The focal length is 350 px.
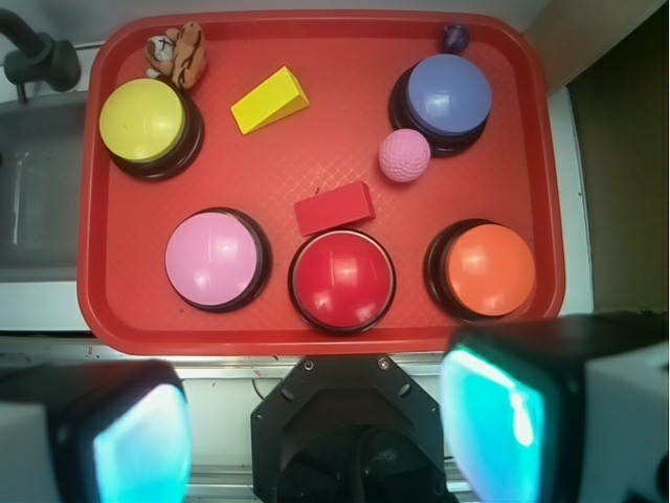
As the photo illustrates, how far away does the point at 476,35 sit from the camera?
0.311 meters

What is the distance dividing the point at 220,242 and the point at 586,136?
34.6 cm

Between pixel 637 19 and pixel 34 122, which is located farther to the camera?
pixel 34 122

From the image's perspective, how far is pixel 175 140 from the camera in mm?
273

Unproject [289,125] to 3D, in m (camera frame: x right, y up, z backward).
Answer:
(-0.025, 0.116, -0.303)

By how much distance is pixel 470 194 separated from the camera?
0.989 ft

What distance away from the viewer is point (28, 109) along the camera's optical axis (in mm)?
314

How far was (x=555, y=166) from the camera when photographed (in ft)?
0.945

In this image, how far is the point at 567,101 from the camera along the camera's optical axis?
1.047 feet

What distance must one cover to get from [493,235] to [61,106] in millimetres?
411

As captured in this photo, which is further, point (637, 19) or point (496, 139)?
point (496, 139)

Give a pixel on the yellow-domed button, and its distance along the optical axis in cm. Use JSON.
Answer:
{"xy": [143, 119], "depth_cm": 26.8}

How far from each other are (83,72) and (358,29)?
27.3 centimetres

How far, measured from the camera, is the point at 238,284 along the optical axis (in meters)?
0.258

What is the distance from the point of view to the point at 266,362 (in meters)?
0.286

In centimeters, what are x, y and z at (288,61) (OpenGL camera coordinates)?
(-2.7, 17.9, -31.0)

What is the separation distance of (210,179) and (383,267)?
164 millimetres
